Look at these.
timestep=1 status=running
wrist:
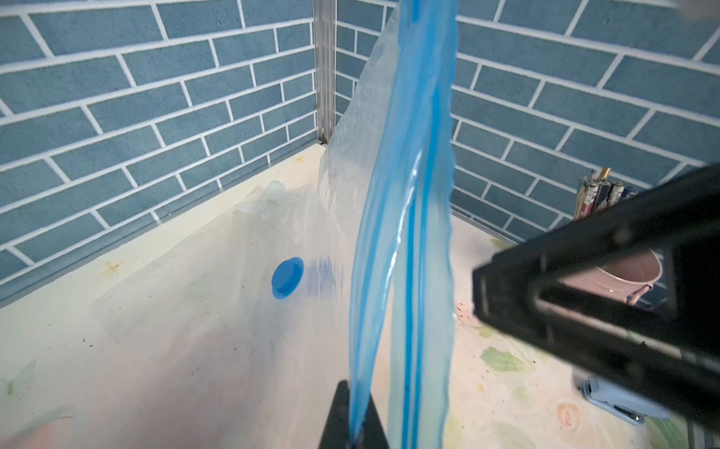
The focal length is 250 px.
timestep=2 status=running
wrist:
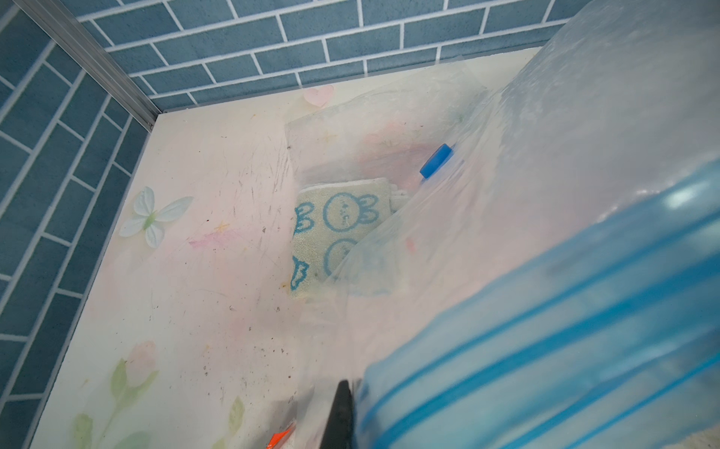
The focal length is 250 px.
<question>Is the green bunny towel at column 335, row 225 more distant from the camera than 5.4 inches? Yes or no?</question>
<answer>Yes</answer>
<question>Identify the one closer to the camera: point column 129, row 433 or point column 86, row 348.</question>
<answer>Point column 129, row 433</answer>
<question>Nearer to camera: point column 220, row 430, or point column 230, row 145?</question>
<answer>Point column 220, row 430</answer>
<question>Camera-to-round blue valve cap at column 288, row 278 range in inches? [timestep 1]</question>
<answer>14.4 inches</answer>
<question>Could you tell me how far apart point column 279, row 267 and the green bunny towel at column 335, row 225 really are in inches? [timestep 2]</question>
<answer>3.3 inches</answer>
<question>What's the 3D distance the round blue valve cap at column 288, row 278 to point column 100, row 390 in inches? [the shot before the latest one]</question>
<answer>8.8 inches</answer>
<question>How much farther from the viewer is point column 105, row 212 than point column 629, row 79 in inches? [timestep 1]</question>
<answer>3.1 inches</answer>
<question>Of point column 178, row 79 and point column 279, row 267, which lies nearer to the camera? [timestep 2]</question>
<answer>Point column 279, row 267</answer>
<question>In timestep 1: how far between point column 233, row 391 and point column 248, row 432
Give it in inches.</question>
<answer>1.6 inches</answer>
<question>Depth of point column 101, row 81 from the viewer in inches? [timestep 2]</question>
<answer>16.6 inches</answer>
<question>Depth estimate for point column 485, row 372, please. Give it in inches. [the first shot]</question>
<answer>11.9 inches</answer>
